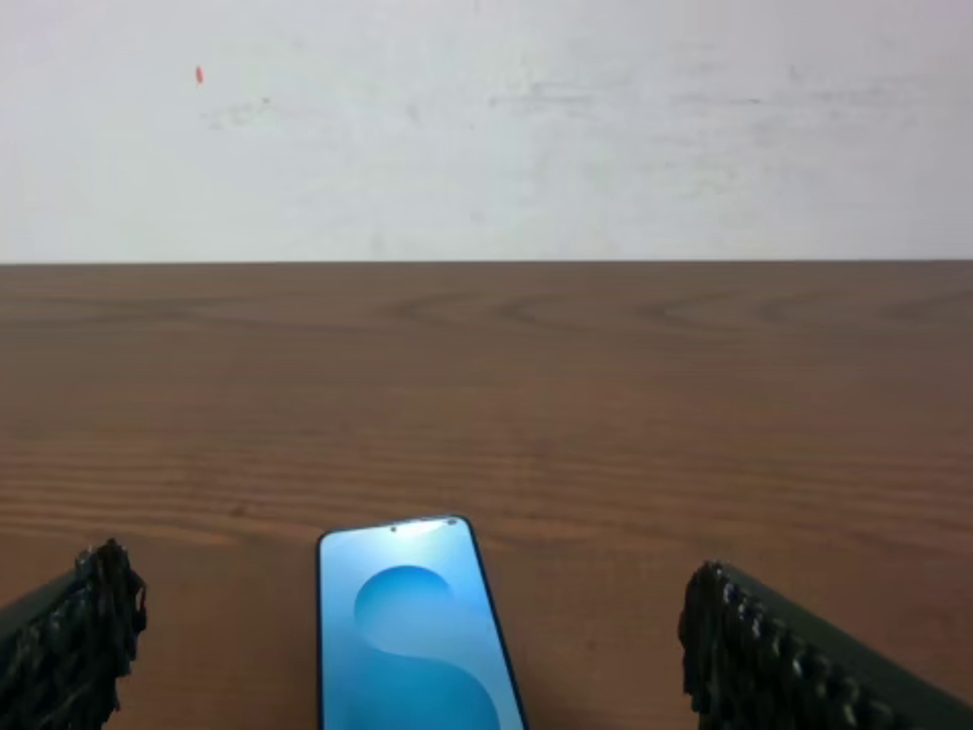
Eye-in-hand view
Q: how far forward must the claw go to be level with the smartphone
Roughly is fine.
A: In the pointing direction, the distance still to close between the jaws and the smartphone is 0.11 metres.
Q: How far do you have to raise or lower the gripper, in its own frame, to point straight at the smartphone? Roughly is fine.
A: In the wrist view, the vertical jog that puts the tool tip in line with the smartphone is 0.15 metres down.
